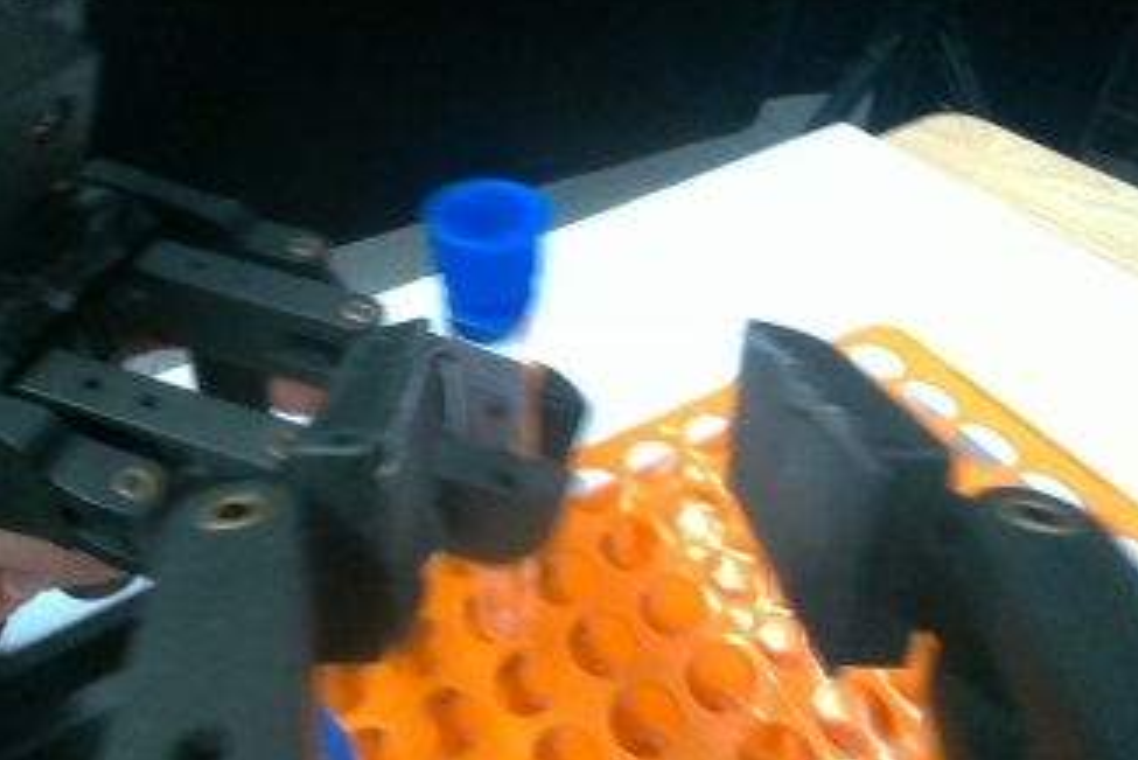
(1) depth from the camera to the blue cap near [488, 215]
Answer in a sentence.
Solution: In camera coordinates, the blue cap near [488, 215] has a depth of 11 cm.
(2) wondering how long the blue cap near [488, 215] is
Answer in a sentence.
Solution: The longest visible dimension of the blue cap near [488, 215] is 2 cm.
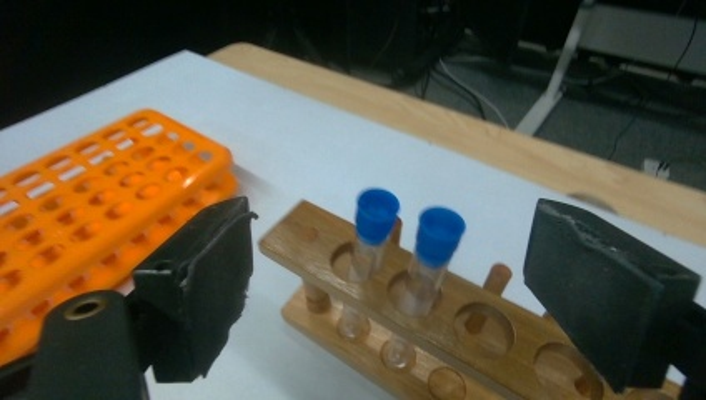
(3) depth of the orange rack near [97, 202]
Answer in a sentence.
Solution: In camera coordinates, the orange rack near [97, 202] has a depth of 25 cm.
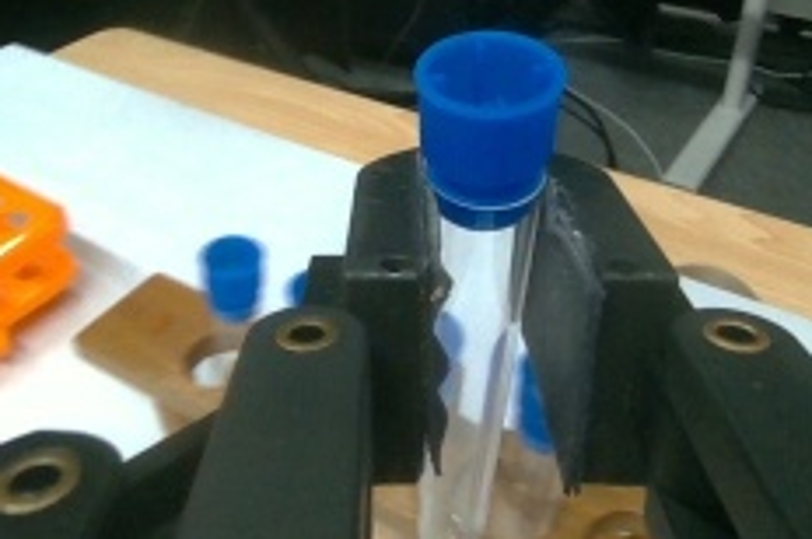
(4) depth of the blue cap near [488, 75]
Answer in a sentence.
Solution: In camera coordinates, the blue cap near [488, 75] has a depth of 8 cm.
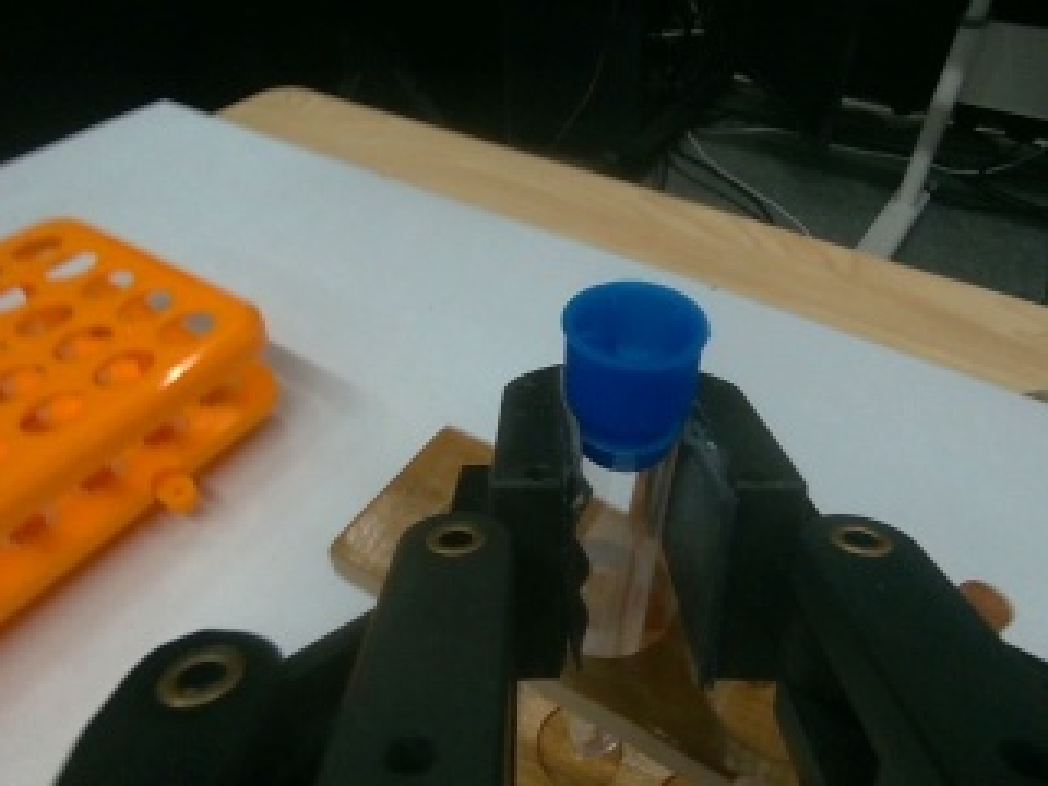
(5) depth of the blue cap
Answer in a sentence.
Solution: In camera coordinates, the blue cap has a depth of 7 cm.
